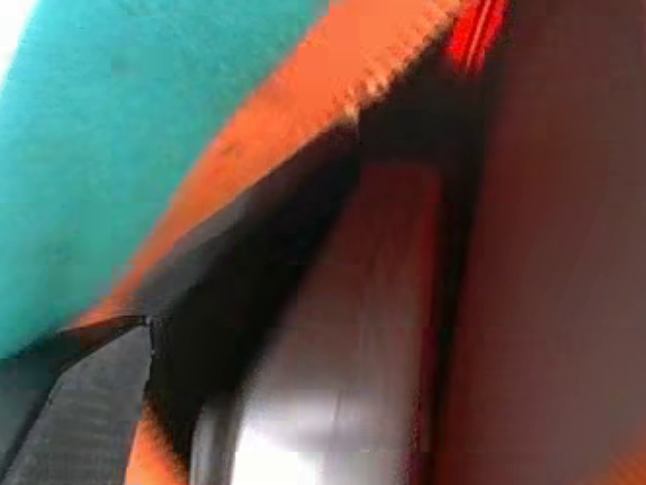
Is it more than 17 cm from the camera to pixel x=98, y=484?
No.
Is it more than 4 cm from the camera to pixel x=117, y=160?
Yes.
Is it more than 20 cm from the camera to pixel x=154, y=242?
No.
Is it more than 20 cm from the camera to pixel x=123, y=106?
No.
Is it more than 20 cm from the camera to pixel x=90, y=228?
No.
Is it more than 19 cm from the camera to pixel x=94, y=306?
No.
